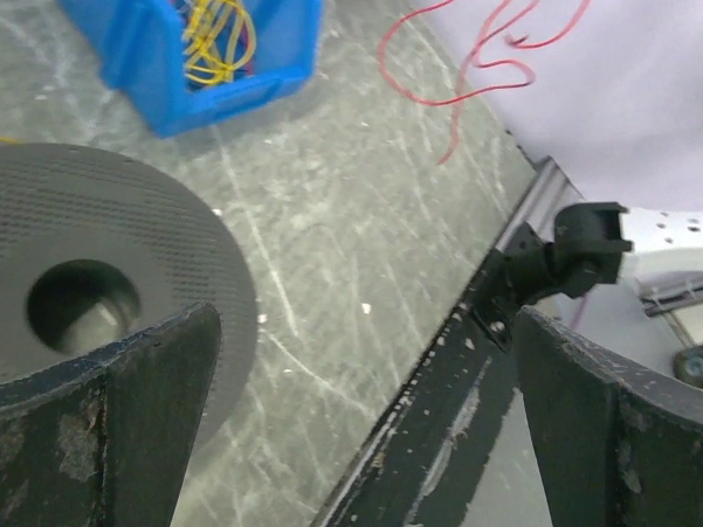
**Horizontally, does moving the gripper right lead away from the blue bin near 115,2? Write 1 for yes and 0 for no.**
1

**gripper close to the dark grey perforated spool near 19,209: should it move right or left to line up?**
left

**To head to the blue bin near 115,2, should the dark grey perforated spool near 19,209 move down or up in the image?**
up

